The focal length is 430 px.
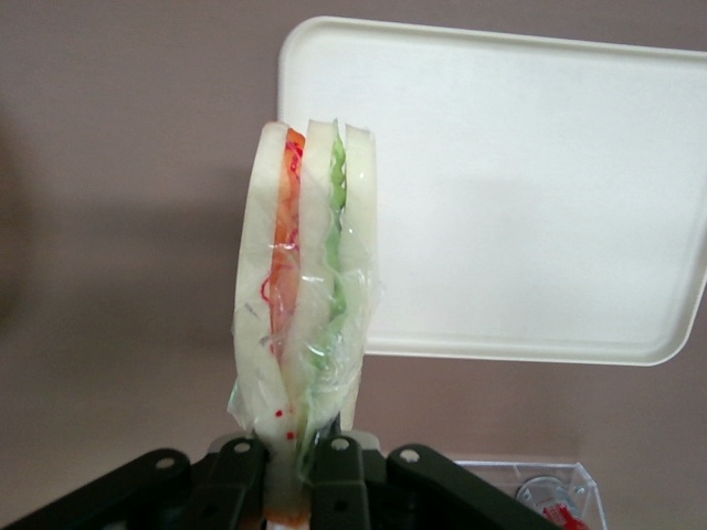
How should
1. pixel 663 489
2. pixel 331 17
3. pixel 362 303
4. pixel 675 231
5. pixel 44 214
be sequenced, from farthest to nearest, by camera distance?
1. pixel 663 489
2. pixel 675 231
3. pixel 44 214
4. pixel 331 17
5. pixel 362 303

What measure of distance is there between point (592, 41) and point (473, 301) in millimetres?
231

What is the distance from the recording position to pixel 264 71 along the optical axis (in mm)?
333

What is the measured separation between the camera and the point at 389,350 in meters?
0.403

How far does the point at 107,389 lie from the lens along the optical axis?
40.4 cm

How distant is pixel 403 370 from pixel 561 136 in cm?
24.9

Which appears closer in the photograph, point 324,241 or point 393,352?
point 324,241

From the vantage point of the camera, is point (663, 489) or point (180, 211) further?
point (663, 489)

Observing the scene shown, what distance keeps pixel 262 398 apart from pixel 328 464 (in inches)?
1.66

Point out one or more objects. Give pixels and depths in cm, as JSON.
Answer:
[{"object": "sandwich", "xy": [301, 299], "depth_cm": 15.2}]

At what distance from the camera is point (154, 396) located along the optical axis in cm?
40.9

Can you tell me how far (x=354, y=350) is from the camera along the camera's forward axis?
0.153m

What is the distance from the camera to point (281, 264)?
155 millimetres

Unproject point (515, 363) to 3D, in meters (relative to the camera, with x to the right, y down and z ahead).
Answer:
(0.153, 0.090, 0.413)

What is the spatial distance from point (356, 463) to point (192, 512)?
40 millimetres

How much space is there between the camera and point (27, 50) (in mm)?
323

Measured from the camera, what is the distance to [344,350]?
0.151m

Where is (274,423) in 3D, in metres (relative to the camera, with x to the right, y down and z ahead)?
(-0.024, 0.045, 0.127)
